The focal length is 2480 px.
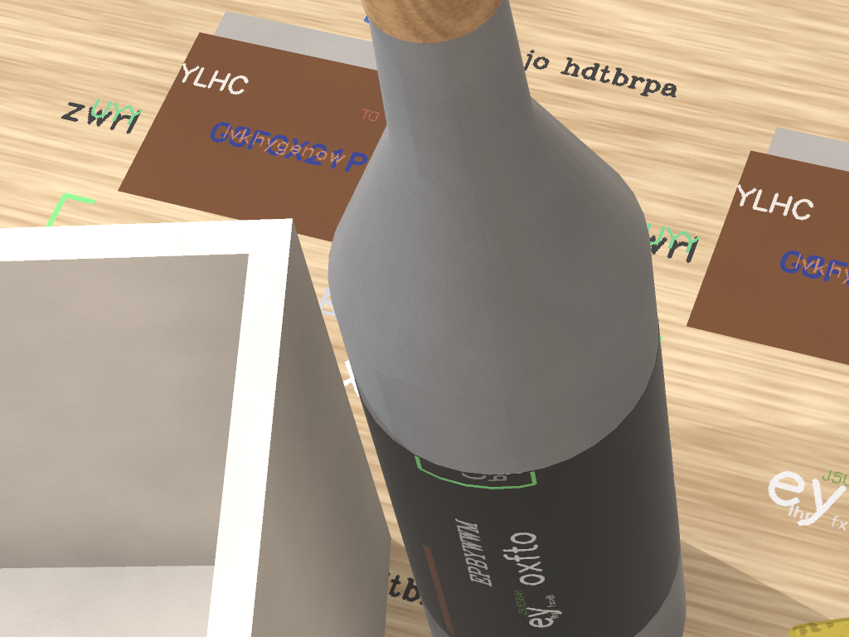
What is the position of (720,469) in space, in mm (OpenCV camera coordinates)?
(90, 46, 752)

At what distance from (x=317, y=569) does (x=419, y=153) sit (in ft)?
0.50

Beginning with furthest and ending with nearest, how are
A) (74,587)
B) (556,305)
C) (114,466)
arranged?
(74,587) → (114,466) → (556,305)

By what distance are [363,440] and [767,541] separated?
13.0 centimetres

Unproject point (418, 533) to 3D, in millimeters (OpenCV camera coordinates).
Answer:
(-2, 56, 640)

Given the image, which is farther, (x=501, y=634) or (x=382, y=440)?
(x=501, y=634)

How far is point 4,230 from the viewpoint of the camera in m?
0.62

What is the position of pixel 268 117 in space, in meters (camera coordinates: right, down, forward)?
(-0.054, -0.069, 0.849)

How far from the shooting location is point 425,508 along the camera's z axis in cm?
61.9

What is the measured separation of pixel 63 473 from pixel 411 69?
0.25m

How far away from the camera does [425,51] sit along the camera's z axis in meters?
0.49

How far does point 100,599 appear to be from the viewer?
2.470 feet

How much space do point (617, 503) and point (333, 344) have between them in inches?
7.72

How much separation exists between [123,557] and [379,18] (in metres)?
0.31

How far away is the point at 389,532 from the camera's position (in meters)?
0.75

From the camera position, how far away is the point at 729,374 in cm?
77.0

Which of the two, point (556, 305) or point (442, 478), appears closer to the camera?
point (556, 305)

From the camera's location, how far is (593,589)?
2.121ft

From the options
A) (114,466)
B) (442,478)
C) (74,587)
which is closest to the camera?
(442,478)

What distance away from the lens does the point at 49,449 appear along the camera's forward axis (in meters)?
0.70

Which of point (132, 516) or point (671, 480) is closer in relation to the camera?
point (671, 480)

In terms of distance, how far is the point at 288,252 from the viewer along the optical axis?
0.61m
